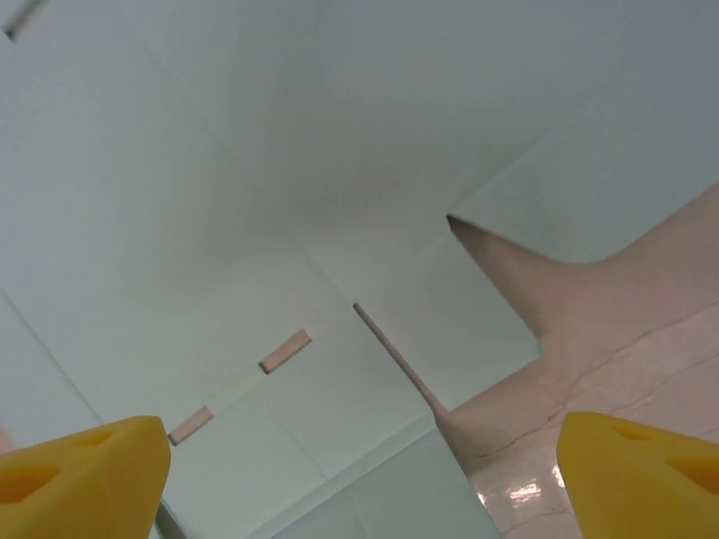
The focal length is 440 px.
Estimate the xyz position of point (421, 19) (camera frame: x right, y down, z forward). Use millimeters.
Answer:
(20, -75, 131)

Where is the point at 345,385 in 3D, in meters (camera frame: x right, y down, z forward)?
(-0.003, 0.037, 0.144)

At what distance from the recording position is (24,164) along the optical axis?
0.520 feet

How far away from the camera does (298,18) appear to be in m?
0.137

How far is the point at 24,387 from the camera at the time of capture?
16.6 centimetres

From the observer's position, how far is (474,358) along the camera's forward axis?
13.6 centimetres

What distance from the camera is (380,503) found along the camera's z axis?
145 mm

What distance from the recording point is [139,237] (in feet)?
0.501

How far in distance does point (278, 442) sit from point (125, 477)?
76 millimetres

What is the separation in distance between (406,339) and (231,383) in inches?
2.43

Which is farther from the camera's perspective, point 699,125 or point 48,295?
point 48,295

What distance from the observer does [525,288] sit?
132 mm

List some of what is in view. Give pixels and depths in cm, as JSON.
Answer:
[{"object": "slotted sheet", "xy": [282, 181], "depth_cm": 14.2}]

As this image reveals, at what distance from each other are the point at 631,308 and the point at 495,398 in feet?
0.155

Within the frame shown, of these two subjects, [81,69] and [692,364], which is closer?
[692,364]

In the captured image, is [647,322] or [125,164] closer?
[647,322]

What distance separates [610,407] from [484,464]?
41 millimetres

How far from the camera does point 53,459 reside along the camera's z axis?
0.072 meters
